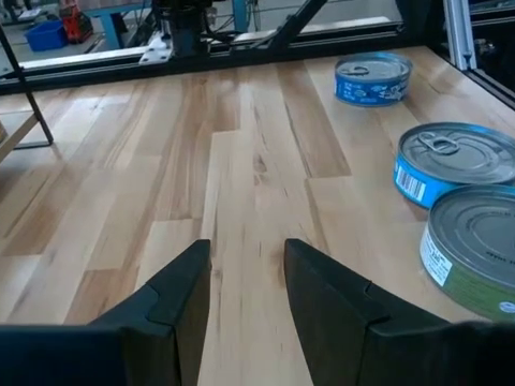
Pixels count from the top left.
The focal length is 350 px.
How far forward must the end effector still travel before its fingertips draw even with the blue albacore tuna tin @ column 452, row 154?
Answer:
16.3 cm
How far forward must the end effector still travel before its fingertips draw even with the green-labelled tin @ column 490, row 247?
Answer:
7.8 cm
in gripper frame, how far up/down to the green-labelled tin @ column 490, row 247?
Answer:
down: 3.8 cm
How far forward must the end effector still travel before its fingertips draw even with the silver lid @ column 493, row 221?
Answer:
9.5 cm
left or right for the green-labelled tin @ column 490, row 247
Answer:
right
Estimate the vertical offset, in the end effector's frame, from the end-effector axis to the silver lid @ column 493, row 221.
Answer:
down: 3.0 cm
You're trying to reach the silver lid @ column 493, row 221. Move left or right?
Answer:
right
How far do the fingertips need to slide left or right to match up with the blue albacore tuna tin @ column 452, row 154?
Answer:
right: 16.7 cm
